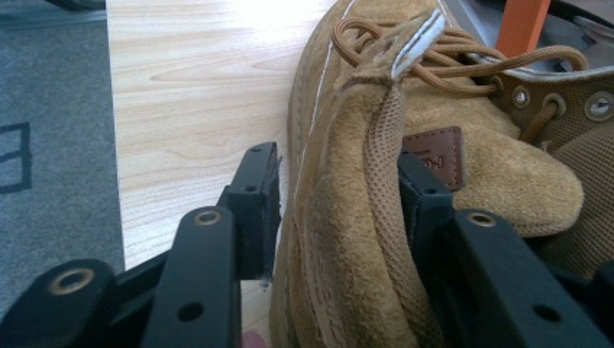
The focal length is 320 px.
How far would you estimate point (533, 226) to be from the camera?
0.08m

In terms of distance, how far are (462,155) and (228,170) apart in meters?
0.15

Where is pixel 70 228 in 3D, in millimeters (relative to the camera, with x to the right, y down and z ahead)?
(-575, 132, 758)

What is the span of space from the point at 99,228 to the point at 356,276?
87.8 centimetres

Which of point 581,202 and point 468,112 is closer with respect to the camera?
point 581,202

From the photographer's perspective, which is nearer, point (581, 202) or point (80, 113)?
point (581, 202)

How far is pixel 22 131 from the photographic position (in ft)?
2.71

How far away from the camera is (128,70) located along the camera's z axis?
0.758 feet

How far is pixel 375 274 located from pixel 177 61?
233 millimetres

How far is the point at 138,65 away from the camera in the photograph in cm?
23.3

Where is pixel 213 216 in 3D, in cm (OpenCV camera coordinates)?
(-2.3, 1.1, 7.8)

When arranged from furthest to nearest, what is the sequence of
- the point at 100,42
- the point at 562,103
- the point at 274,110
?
the point at 100,42
the point at 274,110
the point at 562,103

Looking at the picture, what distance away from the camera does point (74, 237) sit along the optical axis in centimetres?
75.2

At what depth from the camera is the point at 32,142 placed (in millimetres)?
819

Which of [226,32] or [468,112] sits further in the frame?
[226,32]

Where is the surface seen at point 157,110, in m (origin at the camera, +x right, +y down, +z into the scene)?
(-0.106, -0.045, 0.221)

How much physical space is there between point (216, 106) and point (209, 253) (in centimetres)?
18.1

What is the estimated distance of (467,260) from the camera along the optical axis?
0.209 feet

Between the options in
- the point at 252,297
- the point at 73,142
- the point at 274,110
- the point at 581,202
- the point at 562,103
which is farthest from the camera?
the point at 73,142

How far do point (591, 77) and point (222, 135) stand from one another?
0.630 ft

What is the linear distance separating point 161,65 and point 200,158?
8.4 cm

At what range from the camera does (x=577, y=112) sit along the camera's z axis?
0.10 meters

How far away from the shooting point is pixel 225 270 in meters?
0.06
